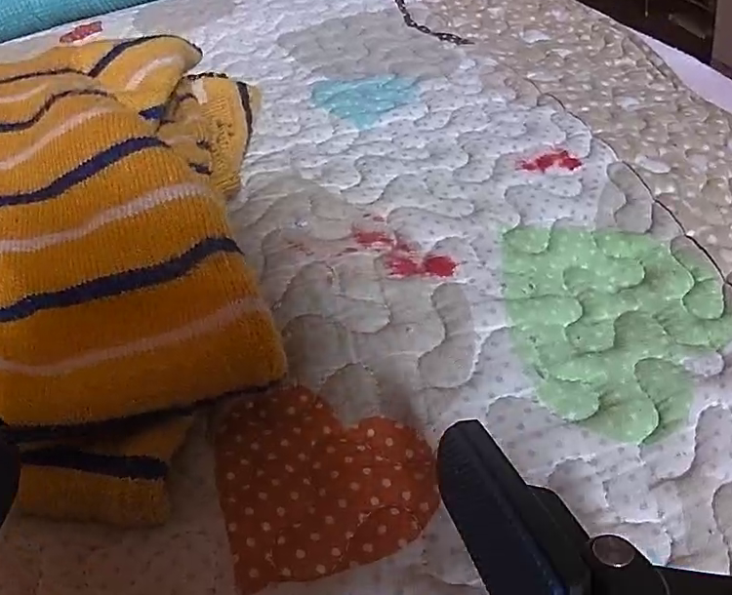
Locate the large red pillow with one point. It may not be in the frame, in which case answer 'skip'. skip
